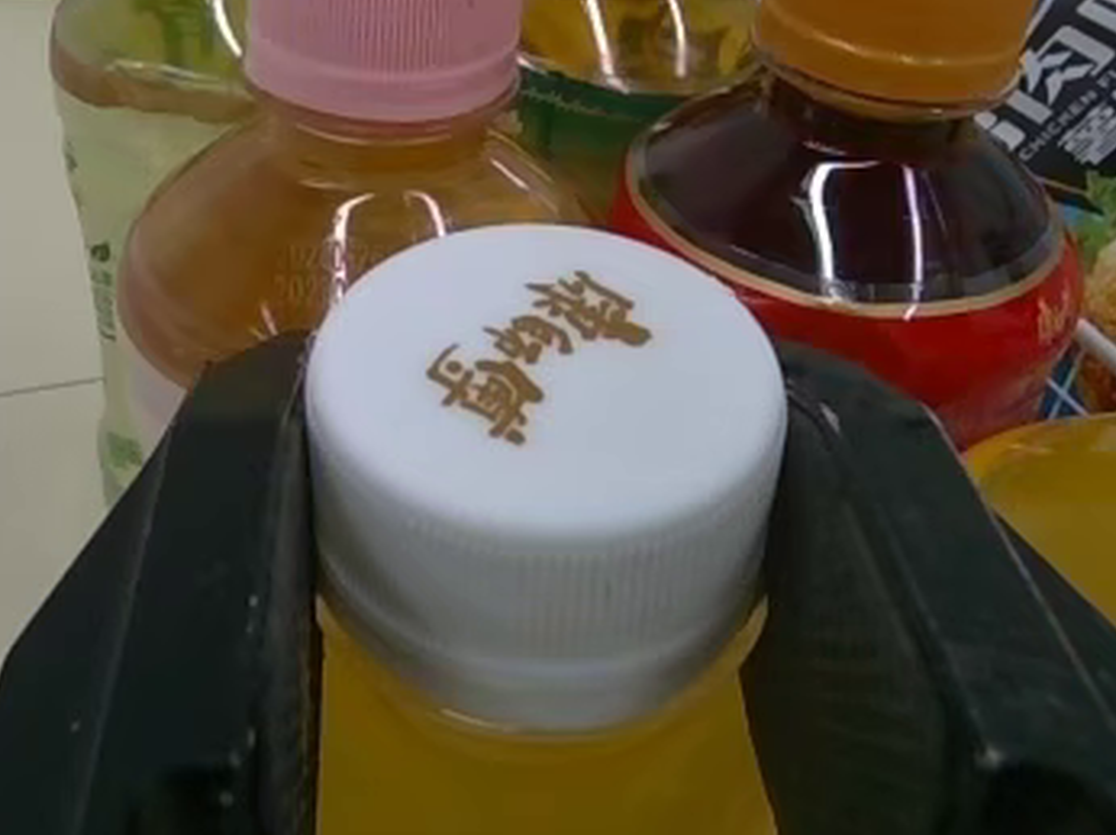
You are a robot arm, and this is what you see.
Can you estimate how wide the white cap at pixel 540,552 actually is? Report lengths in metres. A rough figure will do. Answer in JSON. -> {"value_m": 0.03}
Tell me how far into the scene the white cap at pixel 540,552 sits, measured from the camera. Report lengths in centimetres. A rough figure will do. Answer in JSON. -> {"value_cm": 7}
